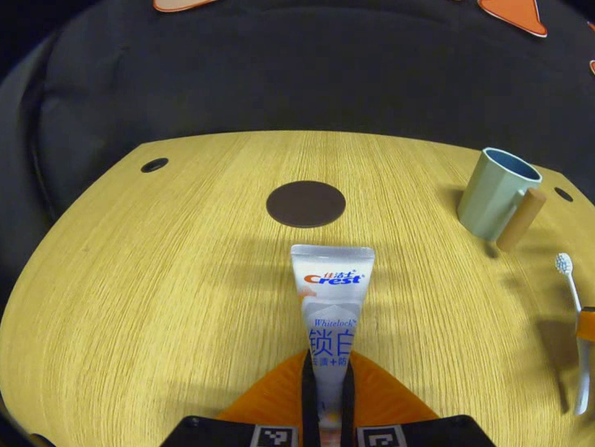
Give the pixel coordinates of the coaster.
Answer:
[305,203]

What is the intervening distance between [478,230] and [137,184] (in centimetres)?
51.4

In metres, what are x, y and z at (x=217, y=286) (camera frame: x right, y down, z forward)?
(-0.073, 0.062, 0.219)

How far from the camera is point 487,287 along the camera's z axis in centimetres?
20.5

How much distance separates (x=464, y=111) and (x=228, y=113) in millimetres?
545

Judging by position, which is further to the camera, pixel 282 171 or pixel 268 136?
pixel 268 136

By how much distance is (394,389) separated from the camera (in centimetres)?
8.4

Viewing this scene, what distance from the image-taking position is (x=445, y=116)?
0.487 metres

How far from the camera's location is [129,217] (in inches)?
12.24

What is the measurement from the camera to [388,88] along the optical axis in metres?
0.462

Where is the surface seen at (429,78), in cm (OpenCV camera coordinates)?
(26.2, -36.5, 42.0)

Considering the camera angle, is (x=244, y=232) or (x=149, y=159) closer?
(x=244, y=232)

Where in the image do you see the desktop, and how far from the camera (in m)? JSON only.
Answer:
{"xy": [150, 294], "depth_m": 0.215}

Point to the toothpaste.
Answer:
(331, 310)

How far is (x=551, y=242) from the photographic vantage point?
0.252 metres

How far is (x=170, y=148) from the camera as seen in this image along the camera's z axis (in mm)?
504

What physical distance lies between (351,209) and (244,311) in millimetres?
178

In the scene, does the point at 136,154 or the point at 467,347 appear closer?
the point at 467,347

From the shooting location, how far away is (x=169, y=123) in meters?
0.557

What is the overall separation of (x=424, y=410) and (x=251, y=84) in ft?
2.018
